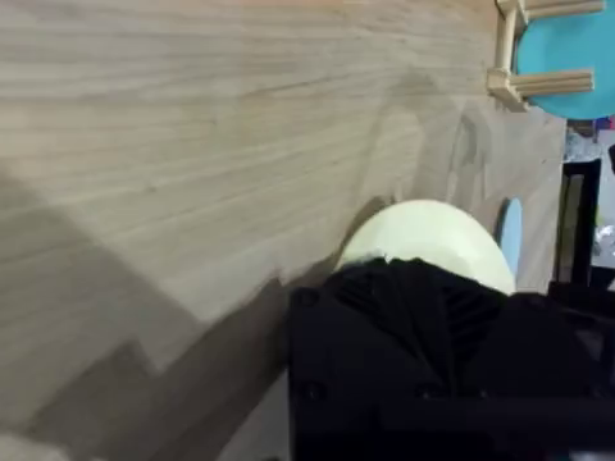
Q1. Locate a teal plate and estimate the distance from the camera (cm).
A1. 590,51, 42 centimeters

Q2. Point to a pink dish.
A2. I can't see the pink dish here.

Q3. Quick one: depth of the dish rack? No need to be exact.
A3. I'd say 40 centimeters.

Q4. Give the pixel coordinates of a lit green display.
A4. I don't see any lit green display in this image.

